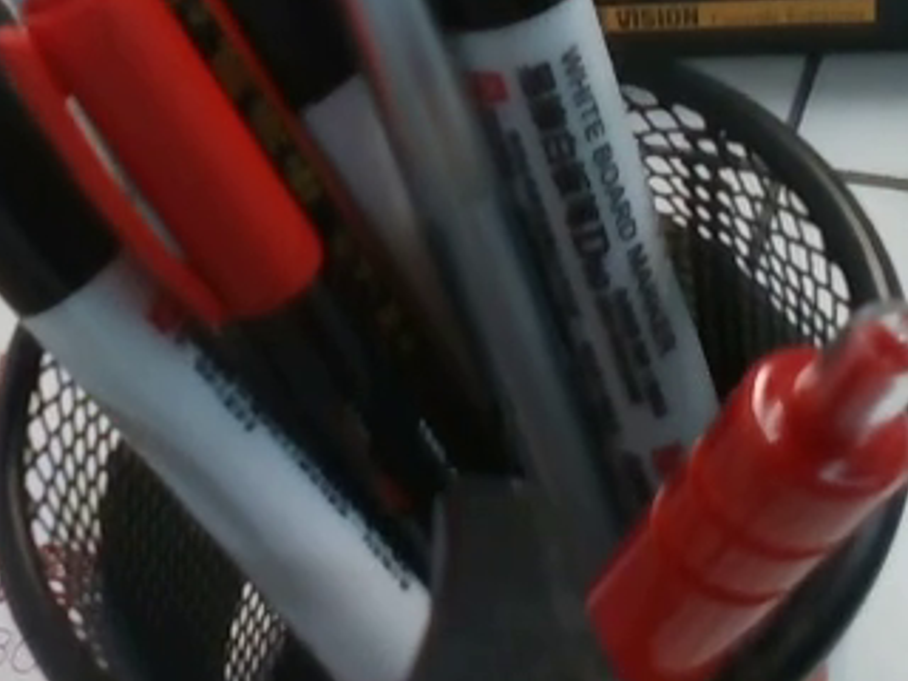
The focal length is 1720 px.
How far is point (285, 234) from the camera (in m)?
0.166
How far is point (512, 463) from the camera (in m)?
0.190
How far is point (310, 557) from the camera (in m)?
0.179
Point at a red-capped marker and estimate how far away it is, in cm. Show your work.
Position in the image: (812, 444)
Opposite edges: (704, 438), (822, 557)
Apparent size = sqrt((822 - 704)^2 + (557 - 438)^2) = 168 px
Real size ≈ 1.1 cm
Distance from the camera = focal length * real size / apparent size = 1720 * 1.1 / 168 = 11.3 cm
